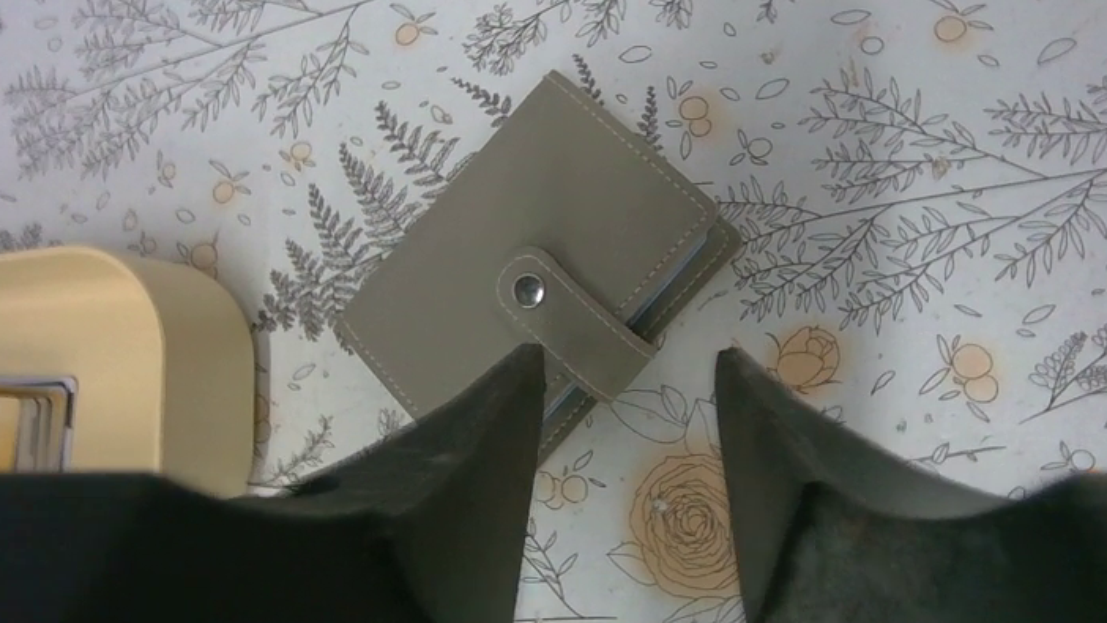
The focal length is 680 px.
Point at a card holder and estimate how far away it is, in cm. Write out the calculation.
Position in the image: (568, 243)
Endpoints: (437, 197), (636, 374)
Apparent size = √((636 - 437)² + (374 - 197)²) = 266 px
Physical size ≈ 8.0 cm
Depth = focal length × physical size / apparent size = 680 × 8.0 / 266 = 20.5 cm
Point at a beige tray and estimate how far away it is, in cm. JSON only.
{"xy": [108, 319], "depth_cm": 24.5}
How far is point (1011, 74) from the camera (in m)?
0.194
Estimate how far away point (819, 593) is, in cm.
6.8
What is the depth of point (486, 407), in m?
0.105
